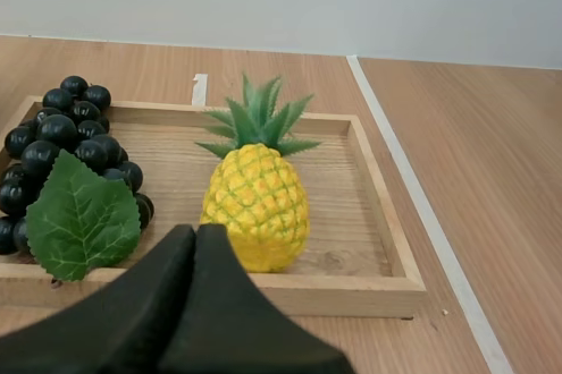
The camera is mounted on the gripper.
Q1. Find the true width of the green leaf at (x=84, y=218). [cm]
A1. ~5.4 centimetres

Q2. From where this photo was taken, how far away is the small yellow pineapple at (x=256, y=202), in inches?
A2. ~8.4 inches

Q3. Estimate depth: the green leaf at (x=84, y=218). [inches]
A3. ~8.5 inches

